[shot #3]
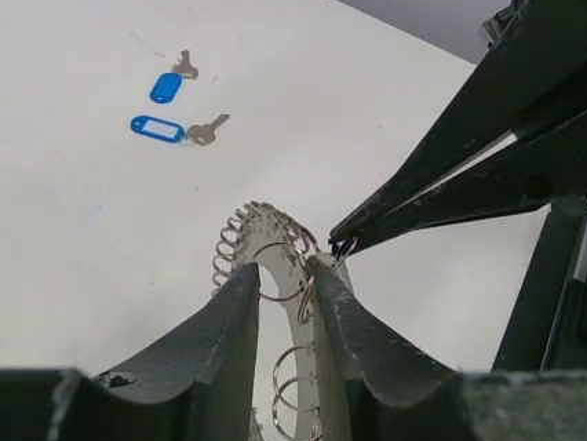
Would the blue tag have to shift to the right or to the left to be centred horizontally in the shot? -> right
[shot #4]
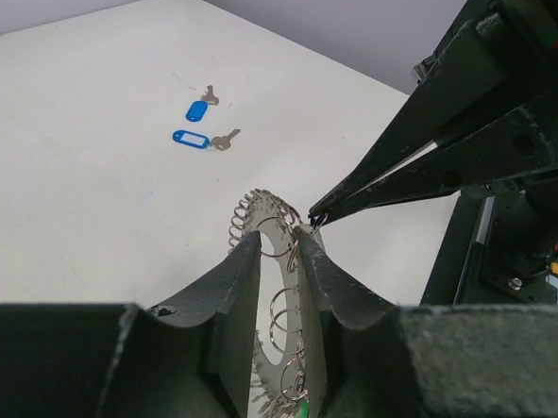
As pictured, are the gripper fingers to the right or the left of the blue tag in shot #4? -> right
